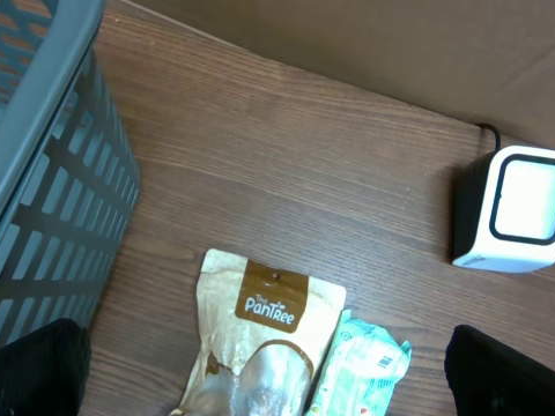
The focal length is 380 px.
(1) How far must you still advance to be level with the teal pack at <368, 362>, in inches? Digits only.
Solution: 7.8
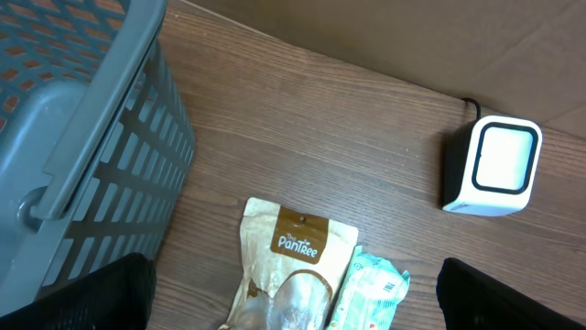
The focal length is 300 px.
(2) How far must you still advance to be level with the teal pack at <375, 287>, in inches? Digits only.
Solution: 7.8
